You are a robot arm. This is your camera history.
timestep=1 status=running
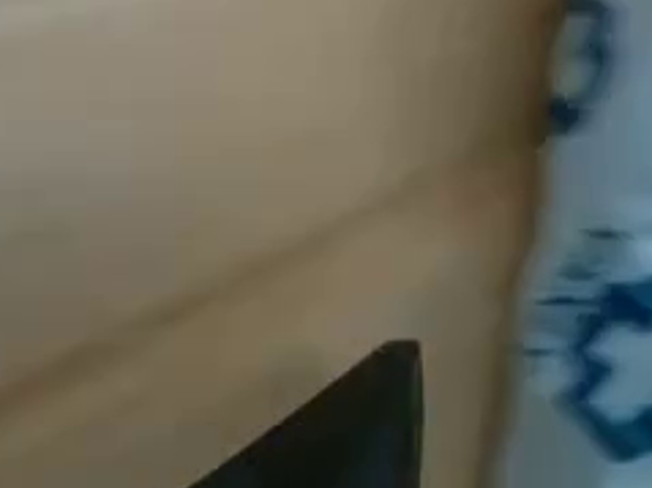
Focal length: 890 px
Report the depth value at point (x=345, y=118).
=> Point (x=345, y=118) is at a depth of 11.1cm.
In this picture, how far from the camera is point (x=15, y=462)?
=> The depth of point (x=15, y=462) is 9.4cm.
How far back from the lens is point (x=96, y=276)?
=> Point (x=96, y=276) lies at roughly 9.6cm from the camera.
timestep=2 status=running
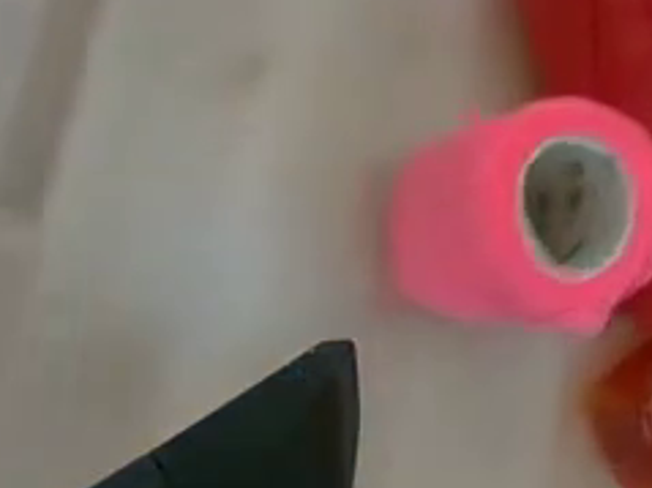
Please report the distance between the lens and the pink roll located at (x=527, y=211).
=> The camera is separated from the pink roll located at (x=527, y=211) by 18.2cm.
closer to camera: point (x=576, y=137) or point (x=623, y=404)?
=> Looking at point (x=576, y=137) and point (x=623, y=404), what sits nearer the lens is point (x=576, y=137).
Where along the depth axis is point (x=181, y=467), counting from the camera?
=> The distance between the camera and point (x=181, y=467) comes out to 7.6cm.
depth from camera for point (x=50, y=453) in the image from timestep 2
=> Point (x=50, y=453) in the image from timestep 2 appears at a camera distance of 19.6cm.
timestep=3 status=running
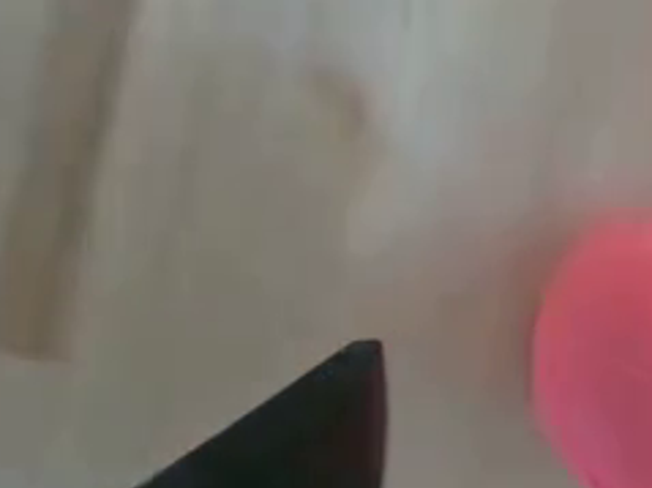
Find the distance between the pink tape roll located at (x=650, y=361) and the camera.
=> The z-distance from the camera to the pink tape roll located at (x=650, y=361) is 10.6cm.
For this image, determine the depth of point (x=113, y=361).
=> From the look of it, point (x=113, y=361) is 14.0cm from the camera.
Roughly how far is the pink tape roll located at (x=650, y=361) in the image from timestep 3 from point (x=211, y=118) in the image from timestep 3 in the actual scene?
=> The distance separating the pink tape roll located at (x=650, y=361) in the image from timestep 3 and point (x=211, y=118) in the image from timestep 3 is roughly 7.4cm.
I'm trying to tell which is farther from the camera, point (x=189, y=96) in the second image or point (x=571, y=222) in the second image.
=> Of point (x=189, y=96) in the second image and point (x=571, y=222) in the second image, the more remote from the camera is point (x=189, y=96) in the second image.
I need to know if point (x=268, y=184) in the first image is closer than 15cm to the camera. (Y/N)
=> Y
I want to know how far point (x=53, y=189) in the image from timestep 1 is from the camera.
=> The camera is separated from point (x=53, y=189) in the image from timestep 1 by 9.3cm.
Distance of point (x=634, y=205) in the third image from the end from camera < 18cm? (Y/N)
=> Y
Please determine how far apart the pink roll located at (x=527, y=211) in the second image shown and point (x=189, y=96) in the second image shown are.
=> The actual distance between the pink roll located at (x=527, y=211) in the second image shown and point (x=189, y=96) in the second image shown is close to 8.2cm.
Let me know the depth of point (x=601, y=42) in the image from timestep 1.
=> The estimated depth of point (x=601, y=42) in the image from timestep 1 from the camera is 11.7cm.
